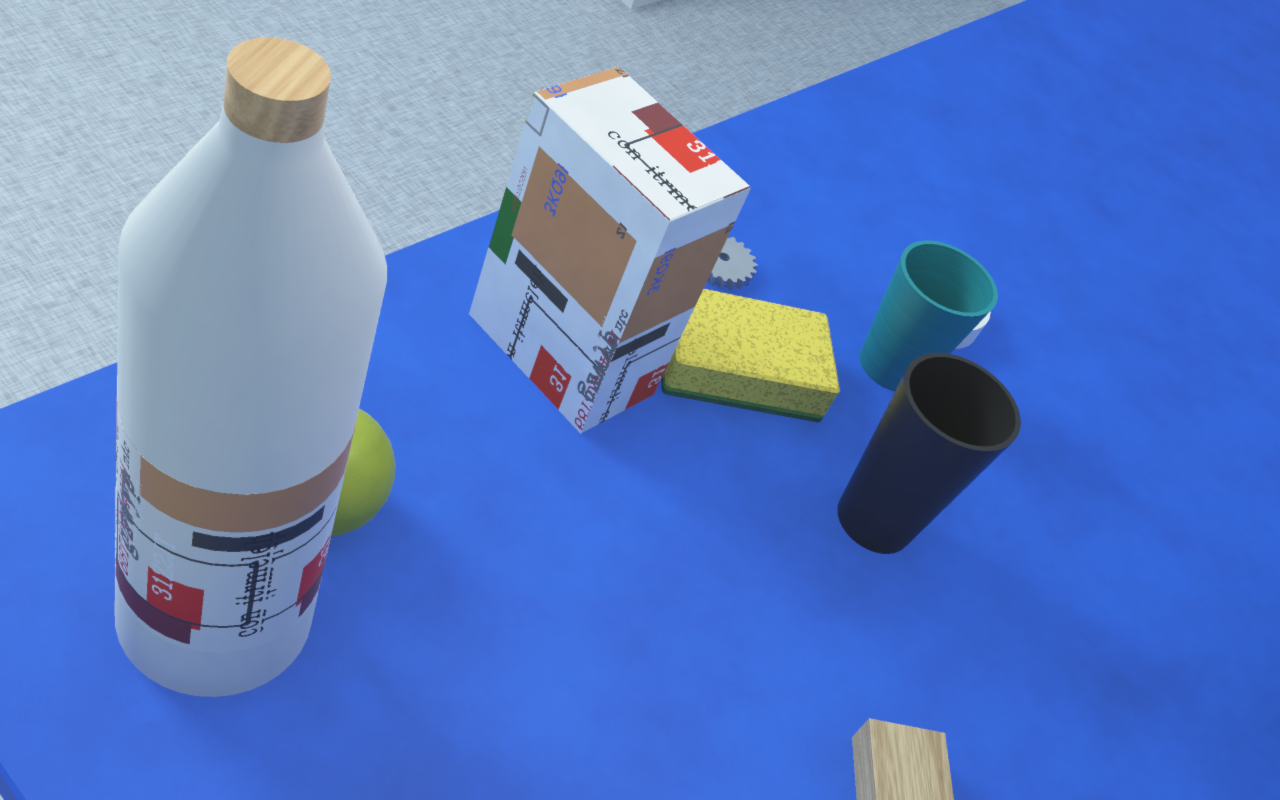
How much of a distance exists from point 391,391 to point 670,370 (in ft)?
0.540

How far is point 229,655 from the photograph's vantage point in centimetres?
56.1

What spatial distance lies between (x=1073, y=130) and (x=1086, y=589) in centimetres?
51.2

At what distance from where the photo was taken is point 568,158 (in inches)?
26.23

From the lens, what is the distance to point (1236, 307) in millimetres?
1041

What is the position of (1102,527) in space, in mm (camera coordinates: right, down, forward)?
(293, 81, 830)

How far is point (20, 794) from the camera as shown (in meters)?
0.535

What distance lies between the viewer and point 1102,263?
1.025m

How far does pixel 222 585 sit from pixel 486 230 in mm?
374

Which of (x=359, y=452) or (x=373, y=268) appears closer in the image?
(x=373, y=268)

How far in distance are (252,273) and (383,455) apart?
23.4cm

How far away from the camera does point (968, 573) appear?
770 mm

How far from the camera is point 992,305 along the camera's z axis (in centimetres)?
80.4

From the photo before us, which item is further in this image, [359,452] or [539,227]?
[539,227]

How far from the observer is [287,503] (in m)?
0.490

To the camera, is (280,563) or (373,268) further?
(280,563)

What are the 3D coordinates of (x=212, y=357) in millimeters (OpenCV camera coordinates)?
(-137, -14, 420)
